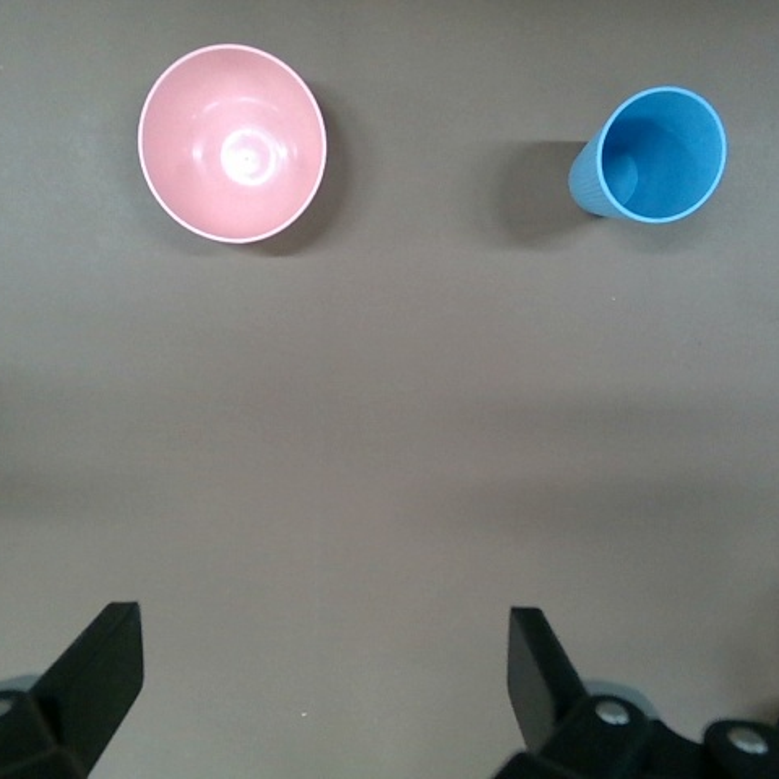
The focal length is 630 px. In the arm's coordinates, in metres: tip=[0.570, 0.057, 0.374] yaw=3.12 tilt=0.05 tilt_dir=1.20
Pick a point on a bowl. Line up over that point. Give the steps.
Bowl: pixel (232, 125)
Going straight down, the gripper lands at: (363, 389)
Gap right in the picture ≈ -0.098 m
Gap up in the picture ≈ 0.211 m
Picture right, in the arm's axes = (cos(yaw), sin(yaw)) = (cos(3.12), sin(3.12)) = (-1.000, 0.022)
Picture up, in the arm's axes = (-sin(yaw), cos(yaw)) = (-0.022, -1.000)
Move = gap right · picture right + gap up · picture up = -0.098 · (-1.000, 0.022) + 0.211 · (-0.022, -1.000) = (0.093, -0.213) m
Goal = tip + move = (0.570, 0.057) + (0.093, -0.213) = (0.663, -0.156) m
Length of the move = √(0.093² + (-0.213)²) = 0.232 m
Lined up before moving (within 0.02 m)? 0.232 ≥ 0.02, so no
